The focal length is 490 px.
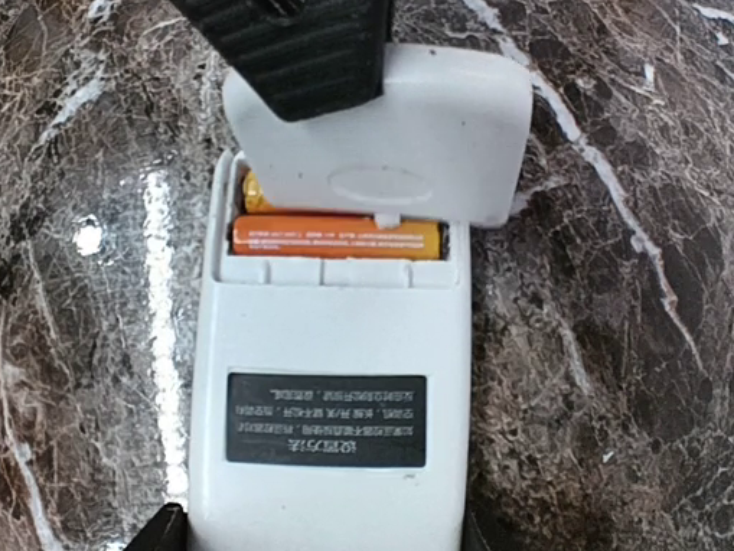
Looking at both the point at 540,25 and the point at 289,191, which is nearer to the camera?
the point at 289,191

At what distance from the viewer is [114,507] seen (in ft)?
0.319

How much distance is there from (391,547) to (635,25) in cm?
16.6

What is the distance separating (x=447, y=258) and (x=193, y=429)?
0.060m

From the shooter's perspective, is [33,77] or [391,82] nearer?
[391,82]

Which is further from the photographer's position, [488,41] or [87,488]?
[488,41]

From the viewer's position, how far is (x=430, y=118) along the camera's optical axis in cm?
7.1

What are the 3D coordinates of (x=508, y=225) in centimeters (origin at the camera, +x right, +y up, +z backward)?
(3.4, 1.2, -11.6)

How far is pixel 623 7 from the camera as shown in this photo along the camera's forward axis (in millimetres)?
136

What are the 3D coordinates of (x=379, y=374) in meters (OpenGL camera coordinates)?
(0.002, -0.018, -0.090)

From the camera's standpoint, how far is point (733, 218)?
0.117m

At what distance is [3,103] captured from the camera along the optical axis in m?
0.126

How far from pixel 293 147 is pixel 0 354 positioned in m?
0.099

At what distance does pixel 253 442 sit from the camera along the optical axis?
85mm

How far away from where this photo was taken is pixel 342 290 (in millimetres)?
94

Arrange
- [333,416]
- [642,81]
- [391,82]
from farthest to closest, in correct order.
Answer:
[642,81]
[333,416]
[391,82]

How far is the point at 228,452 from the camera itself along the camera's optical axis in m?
0.085

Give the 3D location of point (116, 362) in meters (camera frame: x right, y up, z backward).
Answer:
(-0.060, -0.021, -0.106)

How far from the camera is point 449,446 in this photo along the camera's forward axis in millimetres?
86

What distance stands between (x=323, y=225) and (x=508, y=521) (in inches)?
3.00

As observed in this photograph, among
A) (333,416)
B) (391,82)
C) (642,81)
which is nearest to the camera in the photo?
(391,82)

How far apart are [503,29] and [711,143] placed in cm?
7.3
